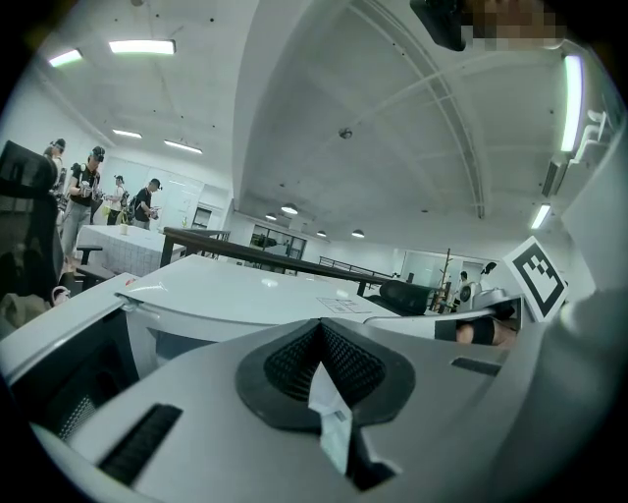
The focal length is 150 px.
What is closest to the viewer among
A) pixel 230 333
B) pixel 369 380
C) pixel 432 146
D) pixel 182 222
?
pixel 369 380

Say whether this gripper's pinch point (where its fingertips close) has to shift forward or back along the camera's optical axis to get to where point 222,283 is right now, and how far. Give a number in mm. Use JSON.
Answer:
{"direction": "forward", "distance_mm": 100}

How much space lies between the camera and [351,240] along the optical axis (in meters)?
5.818

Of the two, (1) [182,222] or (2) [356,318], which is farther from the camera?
(1) [182,222]

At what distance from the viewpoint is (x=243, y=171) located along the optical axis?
2347 millimetres

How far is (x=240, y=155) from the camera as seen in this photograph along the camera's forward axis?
176.1cm

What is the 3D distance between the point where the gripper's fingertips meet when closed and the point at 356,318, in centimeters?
13.3

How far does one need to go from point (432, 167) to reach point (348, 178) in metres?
1.987

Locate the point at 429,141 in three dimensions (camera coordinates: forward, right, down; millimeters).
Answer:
(1879, 1986, -1881)

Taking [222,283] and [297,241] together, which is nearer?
[222,283]

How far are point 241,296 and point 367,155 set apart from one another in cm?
343.4

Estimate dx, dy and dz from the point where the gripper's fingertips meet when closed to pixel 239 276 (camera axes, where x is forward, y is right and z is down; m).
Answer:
(0.173, -0.164, 0.003)

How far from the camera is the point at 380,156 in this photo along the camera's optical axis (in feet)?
8.651

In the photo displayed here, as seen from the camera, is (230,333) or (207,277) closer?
(230,333)

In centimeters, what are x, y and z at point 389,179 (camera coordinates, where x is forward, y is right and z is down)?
(324.1, 179.9, -172.0)

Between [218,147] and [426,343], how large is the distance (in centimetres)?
505.3

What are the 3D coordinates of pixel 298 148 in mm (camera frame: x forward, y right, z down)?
(2888, -376, -2205)

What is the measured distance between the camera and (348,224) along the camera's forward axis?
229.12 inches

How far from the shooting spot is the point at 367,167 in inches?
120.15

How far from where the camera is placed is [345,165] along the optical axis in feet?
10.356

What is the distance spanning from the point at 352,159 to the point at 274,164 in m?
2.040

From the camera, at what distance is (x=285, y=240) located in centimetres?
588.8

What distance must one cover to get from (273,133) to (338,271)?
9.958ft

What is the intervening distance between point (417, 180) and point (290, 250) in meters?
4.804

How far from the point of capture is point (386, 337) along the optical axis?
0.078 metres

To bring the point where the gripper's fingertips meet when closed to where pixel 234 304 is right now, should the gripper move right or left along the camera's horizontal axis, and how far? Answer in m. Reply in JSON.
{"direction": "left", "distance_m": 0.106}

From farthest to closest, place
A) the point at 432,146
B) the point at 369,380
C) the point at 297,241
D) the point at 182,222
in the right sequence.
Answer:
the point at 297,241
the point at 182,222
the point at 432,146
the point at 369,380
